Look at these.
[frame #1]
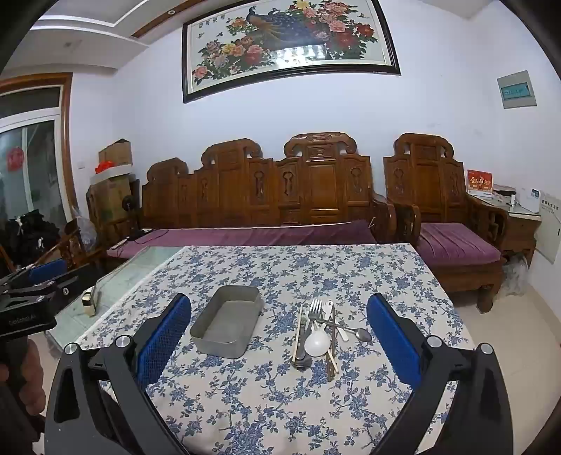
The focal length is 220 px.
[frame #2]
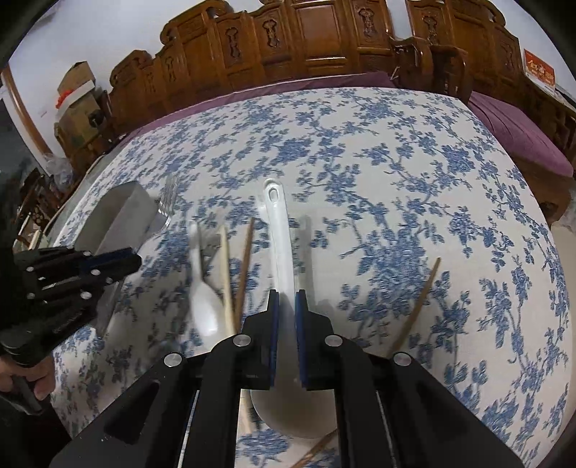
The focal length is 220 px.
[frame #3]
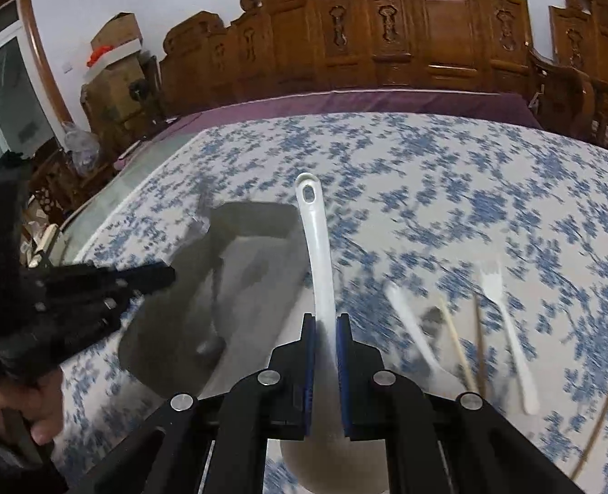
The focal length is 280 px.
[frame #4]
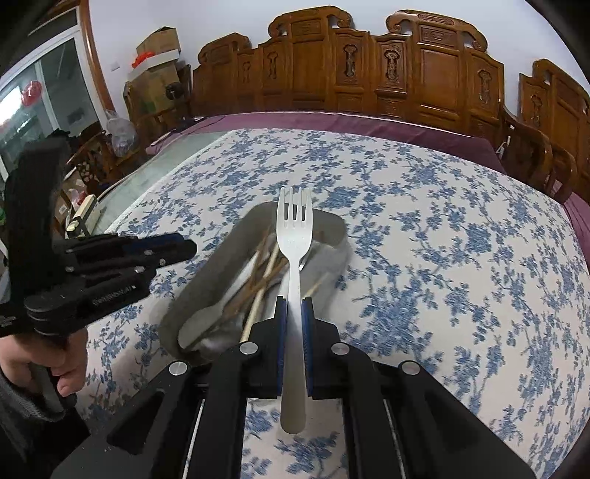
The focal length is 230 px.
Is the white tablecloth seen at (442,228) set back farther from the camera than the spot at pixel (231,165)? No.
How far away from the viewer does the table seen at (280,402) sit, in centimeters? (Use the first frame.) Approximately 30 cm.
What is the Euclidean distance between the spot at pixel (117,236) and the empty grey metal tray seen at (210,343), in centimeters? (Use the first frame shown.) Approximately 180 cm.
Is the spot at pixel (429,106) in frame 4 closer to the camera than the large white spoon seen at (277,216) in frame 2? No.
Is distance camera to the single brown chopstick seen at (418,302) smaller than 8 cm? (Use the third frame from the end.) No.
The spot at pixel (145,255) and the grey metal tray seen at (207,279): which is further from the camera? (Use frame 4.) The grey metal tray seen at (207,279).
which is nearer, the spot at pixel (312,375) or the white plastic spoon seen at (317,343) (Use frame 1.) The spot at pixel (312,375).
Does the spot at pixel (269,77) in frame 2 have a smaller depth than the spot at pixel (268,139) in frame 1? Yes.
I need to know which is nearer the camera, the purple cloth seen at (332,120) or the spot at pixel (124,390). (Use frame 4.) The spot at pixel (124,390).
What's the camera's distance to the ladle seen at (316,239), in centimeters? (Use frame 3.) Approximately 13 cm.
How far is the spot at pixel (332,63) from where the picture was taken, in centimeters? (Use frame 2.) Approximately 83 cm.
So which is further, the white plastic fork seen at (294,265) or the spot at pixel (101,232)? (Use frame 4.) The spot at pixel (101,232).
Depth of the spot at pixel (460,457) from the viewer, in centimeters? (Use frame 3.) Approximately 5 cm.
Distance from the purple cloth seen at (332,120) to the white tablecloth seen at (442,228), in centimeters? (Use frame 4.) Approximately 87 cm.
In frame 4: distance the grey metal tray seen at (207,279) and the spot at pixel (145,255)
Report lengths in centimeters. Approximately 10 cm.
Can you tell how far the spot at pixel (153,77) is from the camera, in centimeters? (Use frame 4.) Approximately 114 cm.
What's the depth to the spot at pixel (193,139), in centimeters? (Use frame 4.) Approximately 72 cm.
